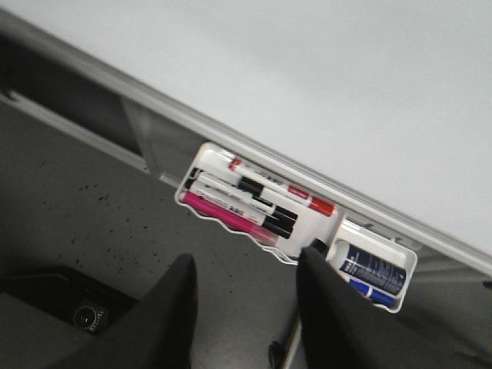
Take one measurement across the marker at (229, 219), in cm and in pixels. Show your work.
Real size: about 13.1 cm
Opposite edges: (180, 195), (275, 242)
Size in the image = sqrt((275 - 180)^2 + (242 - 195)^2) = 106 px
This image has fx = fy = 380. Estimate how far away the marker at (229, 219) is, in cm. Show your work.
Distance from the camera = focal length * real size / size in the image = 380 * 13.1 / 106 = 47.0 cm
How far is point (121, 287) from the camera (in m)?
1.07
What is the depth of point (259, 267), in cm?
114.4
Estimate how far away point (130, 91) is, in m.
0.33
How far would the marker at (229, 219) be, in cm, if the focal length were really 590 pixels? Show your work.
Distance from the camera = focal length * real size / size in the image = 590 * 13.1 / 106 = 72.9 cm
